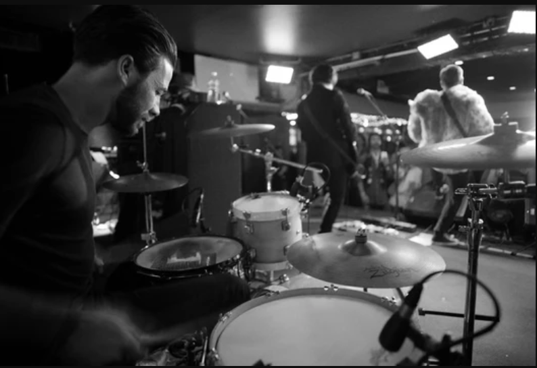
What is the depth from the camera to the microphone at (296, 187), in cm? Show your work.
Edge pixels: (301, 175), (292, 196)
Physical size across the view ≈ 20.6 cm
Size in the image = √((301 - 292)² + (196 - 175)²) = 23 px
Focal length ≈ 340 px
Distance = focal length · physical size / size in the image = 340 · 20.6 / 23 = 304.5 cm
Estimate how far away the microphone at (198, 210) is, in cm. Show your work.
Edge pixels: (198, 188), (196, 227)
Physical size across the view ≈ 30.9 cm
Size in the image = √((198 - 196)² + (227 - 188)²) = 39 px
Distance = focal length · physical size / size in the image = 340 · 30.9 / 39 = 269.4 cm
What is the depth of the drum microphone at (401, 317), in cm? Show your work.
Edge pixels: (422, 285), (381, 347)
Physical size across the view ≈ 18.4 cm
Size in the image = √((422 - 381)² + (347 - 285)²) = 74 px
Distance = focal length · physical size / size in the image = 340 · 18.4 / 74 = 84.5 cm
